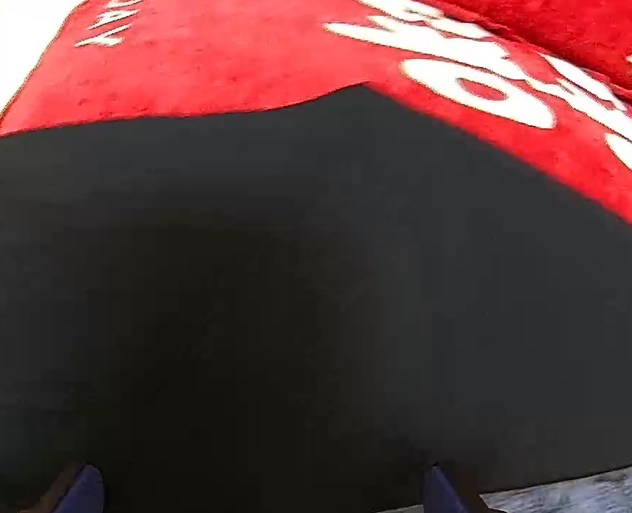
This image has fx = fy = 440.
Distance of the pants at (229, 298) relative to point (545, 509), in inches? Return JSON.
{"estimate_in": 4.9}
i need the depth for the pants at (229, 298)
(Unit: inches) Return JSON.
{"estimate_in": 5.1}
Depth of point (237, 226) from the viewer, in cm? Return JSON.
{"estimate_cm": 14.4}
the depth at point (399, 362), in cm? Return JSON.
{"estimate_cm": 13.0}
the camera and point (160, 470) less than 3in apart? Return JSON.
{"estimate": false}
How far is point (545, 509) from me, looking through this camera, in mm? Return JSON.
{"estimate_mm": 114}
